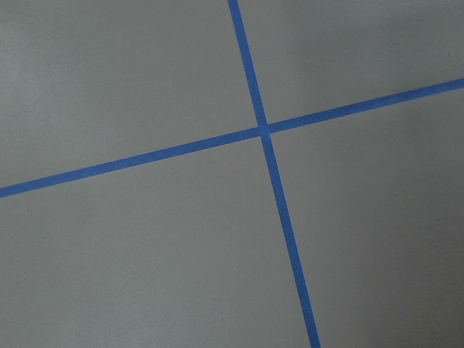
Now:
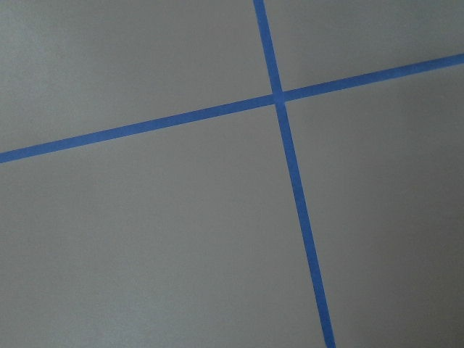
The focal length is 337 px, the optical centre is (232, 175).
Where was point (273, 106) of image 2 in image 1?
[259, 137]
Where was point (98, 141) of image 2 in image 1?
[91, 175]
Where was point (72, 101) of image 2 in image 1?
[65, 138]
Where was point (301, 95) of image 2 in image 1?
[285, 127]
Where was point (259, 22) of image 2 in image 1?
[243, 59]
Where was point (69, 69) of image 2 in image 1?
[62, 107]
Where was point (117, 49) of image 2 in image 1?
[108, 87]
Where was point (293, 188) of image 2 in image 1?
[280, 216]
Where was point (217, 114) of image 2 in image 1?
[205, 147]
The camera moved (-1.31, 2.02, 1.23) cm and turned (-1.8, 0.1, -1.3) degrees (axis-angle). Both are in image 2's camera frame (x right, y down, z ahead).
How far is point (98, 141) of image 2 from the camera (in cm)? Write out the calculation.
Same point in image 1: (91, 175)
Lens distortion: small
Without the rotation = (91, 175) rotated by (1.8, -0.1, 1.3) degrees = (90, 161)
Disparity in y = 161 − 141 = 20 px
Pixels from centre = 161 − 175 = -14 px
Depth = (focal length × move down − pixels from centre × move ahead) ÷ disparity = (337 × 2.02 − (-14) × 1.23) ÷ 20 = (680.74 − (-17.22)) ÷ 20 = 697.96 ÷ 20 = 34.9 cm
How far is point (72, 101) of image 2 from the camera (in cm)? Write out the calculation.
Same point in image 1: (65, 138)
Lens distortion: small
Without the rotation = (65, 138) rotated by (1.8, -0.1, 1.3) degrees = (65, 123)
Disparity in y = 123 − 101 = 22 px
Pixels from centre = 123 − 175 = -52 px
Depth = (focal length × move down − pixels from centre × move ahead) ÷ disparity = (337 × 2.02 − (-52) × 1.23) ÷ 22 = (680.74 − (-63.96)) ÷ 22 = 744.7 ÷ 22 = 33.9 cm
